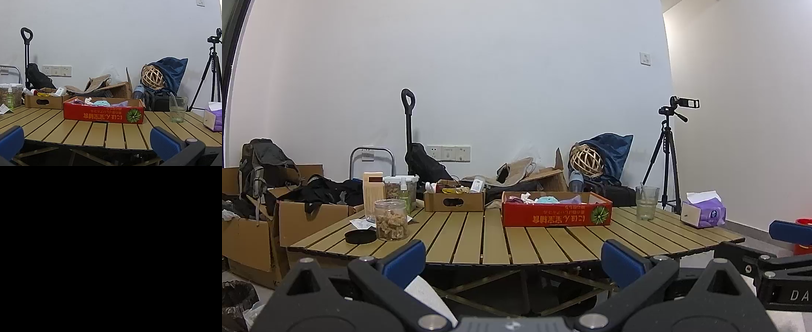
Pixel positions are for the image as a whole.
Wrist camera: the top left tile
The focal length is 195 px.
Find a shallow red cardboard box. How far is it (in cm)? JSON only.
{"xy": [104, 113], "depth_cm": 76.6}
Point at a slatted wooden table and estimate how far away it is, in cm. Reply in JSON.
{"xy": [88, 129], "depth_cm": 68.0}
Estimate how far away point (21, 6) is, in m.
1.655
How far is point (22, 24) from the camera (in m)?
1.661
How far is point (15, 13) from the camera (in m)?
1.663
